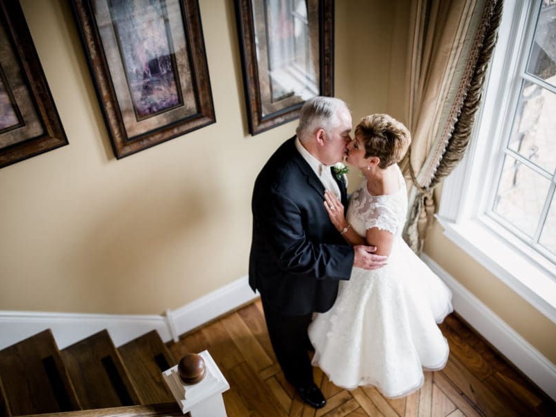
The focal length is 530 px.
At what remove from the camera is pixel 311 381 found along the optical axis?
2.86 metres

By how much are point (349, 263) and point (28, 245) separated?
57.9 inches

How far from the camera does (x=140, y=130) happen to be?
2.38m

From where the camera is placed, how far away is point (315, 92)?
2.76 meters

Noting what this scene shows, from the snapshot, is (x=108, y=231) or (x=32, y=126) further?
(x=108, y=231)

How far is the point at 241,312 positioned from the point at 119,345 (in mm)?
775

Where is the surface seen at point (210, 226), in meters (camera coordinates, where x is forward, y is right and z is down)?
(2.95, -0.37, 0.10)

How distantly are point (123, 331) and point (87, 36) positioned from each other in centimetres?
170

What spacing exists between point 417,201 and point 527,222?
567 mm

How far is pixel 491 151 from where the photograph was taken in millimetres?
2648

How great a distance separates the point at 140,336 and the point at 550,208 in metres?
2.31

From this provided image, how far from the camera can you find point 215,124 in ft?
8.44

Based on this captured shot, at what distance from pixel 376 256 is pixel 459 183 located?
2.77 ft

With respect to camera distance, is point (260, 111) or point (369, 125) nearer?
point (369, 125)

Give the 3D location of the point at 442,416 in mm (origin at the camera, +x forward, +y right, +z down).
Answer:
(2733, 844, 1070)

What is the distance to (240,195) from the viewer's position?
293cm

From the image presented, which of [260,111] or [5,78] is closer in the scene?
[5,78]

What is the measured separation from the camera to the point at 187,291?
3127 millimetres

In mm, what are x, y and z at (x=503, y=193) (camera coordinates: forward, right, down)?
(2770, 1173, -78)

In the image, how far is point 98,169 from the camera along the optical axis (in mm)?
2395

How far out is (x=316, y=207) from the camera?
2.23 m
